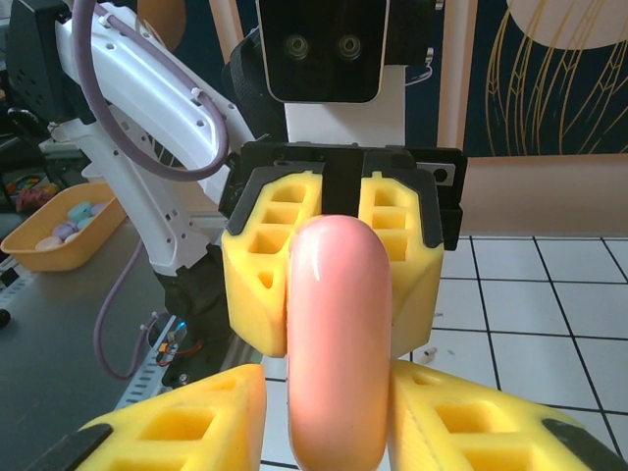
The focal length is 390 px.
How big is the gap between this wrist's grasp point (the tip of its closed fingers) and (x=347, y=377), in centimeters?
2.0

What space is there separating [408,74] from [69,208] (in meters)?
0.77

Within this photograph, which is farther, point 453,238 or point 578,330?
point 578,330

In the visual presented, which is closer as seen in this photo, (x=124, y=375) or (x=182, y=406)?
(x=182, y=406)

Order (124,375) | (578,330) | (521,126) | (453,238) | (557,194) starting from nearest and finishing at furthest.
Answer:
(453,238) < (578,330) < (124,375) < (521,126) < (557,194)

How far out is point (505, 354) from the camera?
19.02 inches

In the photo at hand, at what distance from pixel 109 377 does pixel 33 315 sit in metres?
0.24

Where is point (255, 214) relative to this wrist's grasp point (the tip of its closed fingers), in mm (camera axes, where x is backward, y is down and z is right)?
(-30, -42, -21)

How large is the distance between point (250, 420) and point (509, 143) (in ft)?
2.25

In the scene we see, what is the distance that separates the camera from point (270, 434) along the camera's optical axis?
44.5 centimetres

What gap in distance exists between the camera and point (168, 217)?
442mm

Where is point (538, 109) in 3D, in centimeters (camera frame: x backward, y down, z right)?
(-59.9, -20.3, 35.0)

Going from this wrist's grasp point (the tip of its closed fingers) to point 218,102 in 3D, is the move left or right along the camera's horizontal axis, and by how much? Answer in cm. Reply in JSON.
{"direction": "left", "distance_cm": 8.1}

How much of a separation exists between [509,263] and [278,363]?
388mm

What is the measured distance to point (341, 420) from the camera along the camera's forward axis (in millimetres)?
76

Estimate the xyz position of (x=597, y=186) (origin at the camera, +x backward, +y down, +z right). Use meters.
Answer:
(-0.653, -0.090, 0.483)

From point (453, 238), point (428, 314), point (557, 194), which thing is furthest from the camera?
point (557, 194)

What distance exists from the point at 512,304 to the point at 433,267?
51.0cm

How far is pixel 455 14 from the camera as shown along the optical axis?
0.54 m

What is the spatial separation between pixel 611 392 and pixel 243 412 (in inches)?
20.40

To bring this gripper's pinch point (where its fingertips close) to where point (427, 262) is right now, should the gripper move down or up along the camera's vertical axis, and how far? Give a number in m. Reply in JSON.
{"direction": "up", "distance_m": 0.028}

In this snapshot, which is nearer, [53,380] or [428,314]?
[428,314]

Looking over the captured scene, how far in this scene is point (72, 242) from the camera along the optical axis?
2.361ft

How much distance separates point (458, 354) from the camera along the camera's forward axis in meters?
0.49

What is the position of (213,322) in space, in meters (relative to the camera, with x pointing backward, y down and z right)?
(-0.530, 0.113, -0.137)

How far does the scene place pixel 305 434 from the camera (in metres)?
0.08

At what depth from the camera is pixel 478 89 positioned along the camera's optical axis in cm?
59.8
